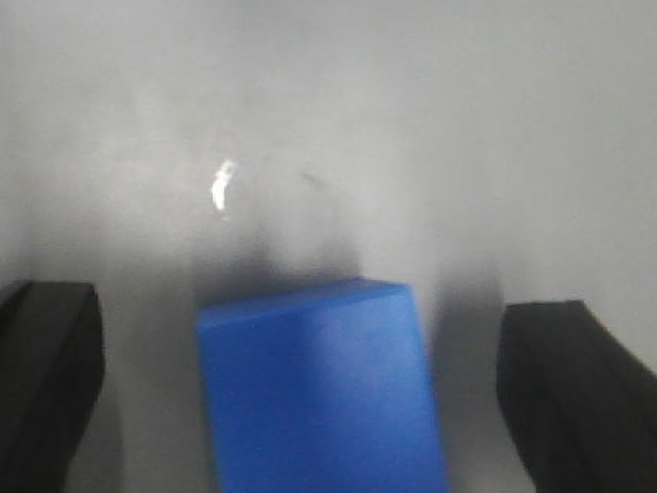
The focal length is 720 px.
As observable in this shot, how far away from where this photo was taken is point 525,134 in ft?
0.516

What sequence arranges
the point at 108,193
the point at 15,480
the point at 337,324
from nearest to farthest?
the point at 15,480
the point at 337,324
the point at 108,193

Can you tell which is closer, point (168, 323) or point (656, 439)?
point (656, 439)

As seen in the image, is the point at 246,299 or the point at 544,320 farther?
the point at 246,299

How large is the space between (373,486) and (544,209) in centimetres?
7.4

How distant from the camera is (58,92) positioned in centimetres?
13.7

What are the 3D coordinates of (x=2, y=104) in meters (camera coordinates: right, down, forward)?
(-0.062, -0.027, 0.134)

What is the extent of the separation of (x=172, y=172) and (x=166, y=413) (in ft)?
0.150

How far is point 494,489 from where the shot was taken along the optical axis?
6.11 inches

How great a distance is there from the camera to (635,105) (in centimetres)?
16.4

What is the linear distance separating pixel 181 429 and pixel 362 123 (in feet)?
0.229

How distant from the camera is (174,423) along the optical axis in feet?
0.461

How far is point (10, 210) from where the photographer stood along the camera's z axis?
134 mm

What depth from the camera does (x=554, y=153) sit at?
6.25 inches

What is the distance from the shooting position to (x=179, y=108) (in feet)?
0.461

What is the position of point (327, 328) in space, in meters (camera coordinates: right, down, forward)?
(0.000, 0.012, 0.110)

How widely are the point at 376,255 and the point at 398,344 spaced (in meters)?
0.039

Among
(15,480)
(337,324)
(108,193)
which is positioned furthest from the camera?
(108,193)

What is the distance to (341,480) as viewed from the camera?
0.369 feet

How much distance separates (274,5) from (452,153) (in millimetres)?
48

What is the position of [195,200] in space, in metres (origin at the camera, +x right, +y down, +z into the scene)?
(-0.026, -0.009, 0.141)

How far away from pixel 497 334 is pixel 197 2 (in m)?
0.092
